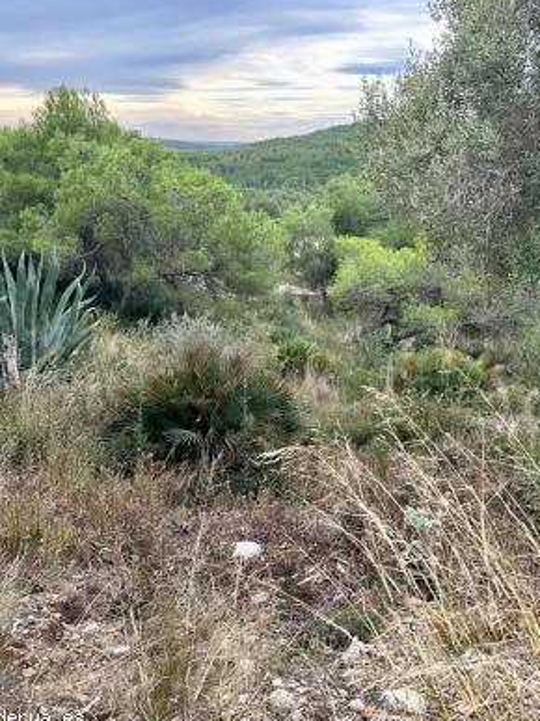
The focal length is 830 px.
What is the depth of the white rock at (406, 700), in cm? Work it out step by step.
Endpoints: (381, 694), (426, 705)
Real size ~ 15.8 cm
Apparent size = sqrt((426 - 381)**2 + (705 - 694)**2) = 46 px
Distance from the camera = focal length * real size / apparent size = 830 * 15.8 / 46 = 285.1 cm
